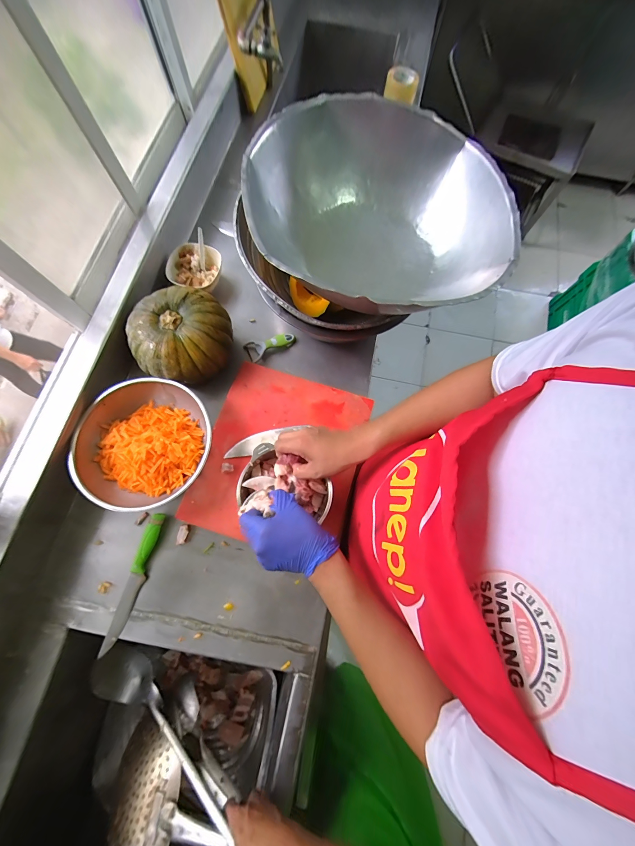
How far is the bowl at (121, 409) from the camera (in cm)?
63.3
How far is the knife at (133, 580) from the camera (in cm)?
58.6
